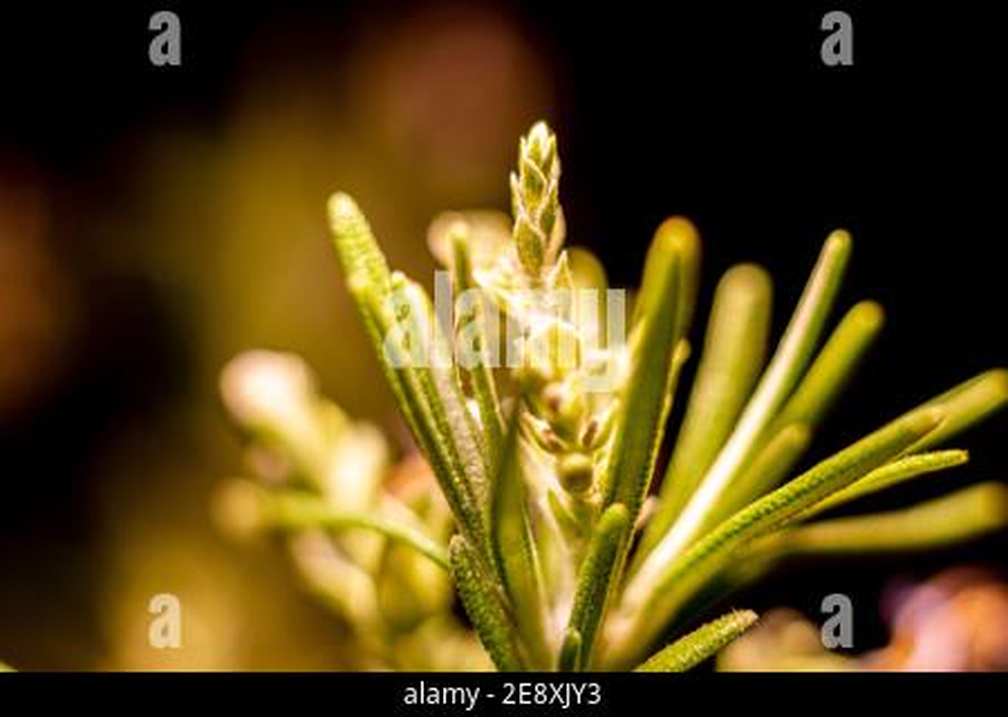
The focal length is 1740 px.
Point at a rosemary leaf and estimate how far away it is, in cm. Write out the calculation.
Pixel: (758, 406)
Edges: (641, 590), (847, 236)
Size in the image = sqrt((847 - 641)^2 + (590 - 236)^2) = 410 px
Physical size ≈ 2.0 cm
Distance from the camera = focal length * physical size / size in the image = 1740 * 2.0 / 410 = 8.5 cm
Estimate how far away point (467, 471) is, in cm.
7.9
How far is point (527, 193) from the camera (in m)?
0.076
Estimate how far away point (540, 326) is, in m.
0.077
